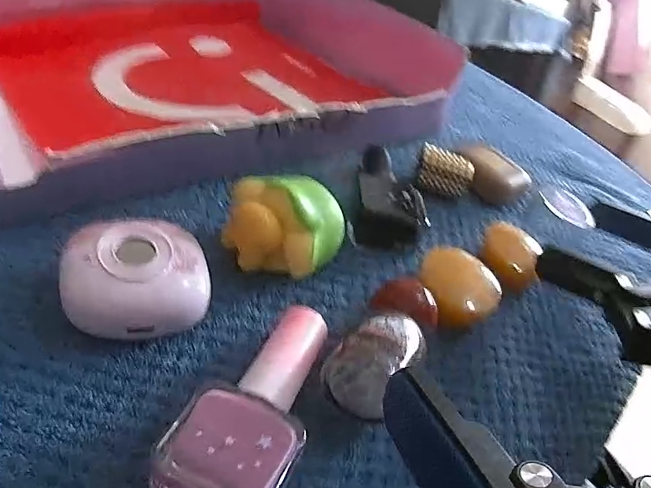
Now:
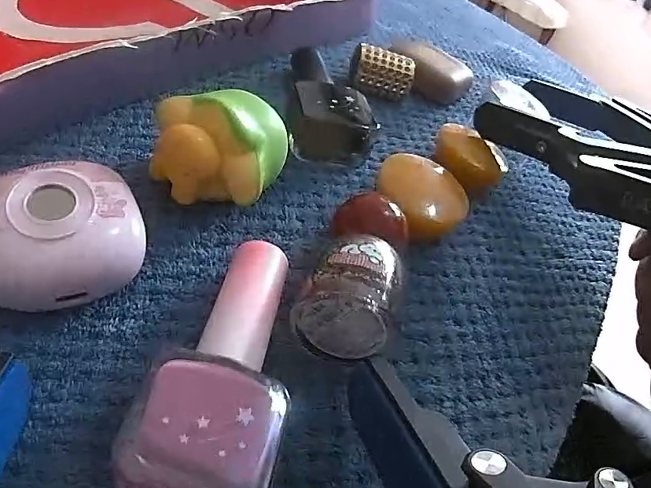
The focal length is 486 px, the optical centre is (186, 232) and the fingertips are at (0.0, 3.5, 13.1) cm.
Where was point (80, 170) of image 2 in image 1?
[163, 229]
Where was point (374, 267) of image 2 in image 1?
[396, 339]
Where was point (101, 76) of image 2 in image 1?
[191, 155]
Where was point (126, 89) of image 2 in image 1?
[211, 168]
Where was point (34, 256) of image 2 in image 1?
[115, 292]
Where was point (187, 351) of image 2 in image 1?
[227, 385]
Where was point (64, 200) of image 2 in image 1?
[147, 251]
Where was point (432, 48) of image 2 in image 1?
[495, 152]
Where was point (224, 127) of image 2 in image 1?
[288, 209]
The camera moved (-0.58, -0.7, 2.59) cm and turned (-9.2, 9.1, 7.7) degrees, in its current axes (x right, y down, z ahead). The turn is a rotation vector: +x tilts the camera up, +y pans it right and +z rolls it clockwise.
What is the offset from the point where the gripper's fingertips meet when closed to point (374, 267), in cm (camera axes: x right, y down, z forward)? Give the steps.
Same point in image 1: (396, 339)
Lens distortion: too large to triangulate
Depth by eye ~ 11.9 cm
Right of the camera ~ 4.9 cm
Down from the camera ~ 0.9 cm
Offset = (right, down, depth) - fingertips = (4.9, 0.9, 11.9) - (0.0, 3.5, 13.1) = (4.9, -2.6, -1.2) cm
Would the fingertips close on that exact spot? no
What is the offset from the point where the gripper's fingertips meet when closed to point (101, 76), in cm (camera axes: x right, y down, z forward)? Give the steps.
Same point in image 1: (191, 155)
Lens distortion: small
Corrected for the turn = (191, 155) rotated by (9.2, -9.1, -7.7) degrees = (96, 76)
Parallax in x = 96 - 101 = -5 px, too small to triangulate
Depth by eye ~ 16.9 cm
Right of the camera ~ -3.1 cm
Down from the camera ~ -5.7 cm
Offset = (right, down, depth) - fingertips = (-3.1, -5.7, 16.9) - (0.0, 3.5, 13.1) = (-3.1, -9.2, 3.8) cm
Would the fingertips close on that exact spot? no
